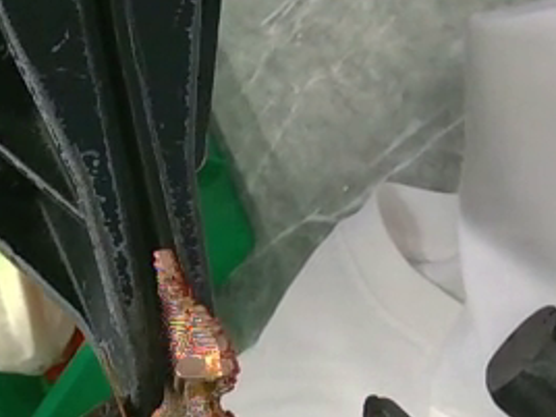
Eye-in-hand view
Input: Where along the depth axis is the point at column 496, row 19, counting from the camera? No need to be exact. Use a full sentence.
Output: The estimated depth of the point at column 496, row 19 from the camera is 19 centimetres.
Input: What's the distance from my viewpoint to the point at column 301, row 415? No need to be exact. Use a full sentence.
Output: Relative to the camera, the point at column 301, row 415 sits at a depth of 38 centimetres.
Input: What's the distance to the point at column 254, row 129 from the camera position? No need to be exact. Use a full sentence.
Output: The point at column 254, row 129 sits 47 centimetres from the camera.
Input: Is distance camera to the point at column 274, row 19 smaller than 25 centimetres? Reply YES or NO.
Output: NO
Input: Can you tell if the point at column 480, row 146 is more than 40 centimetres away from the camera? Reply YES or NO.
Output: NO
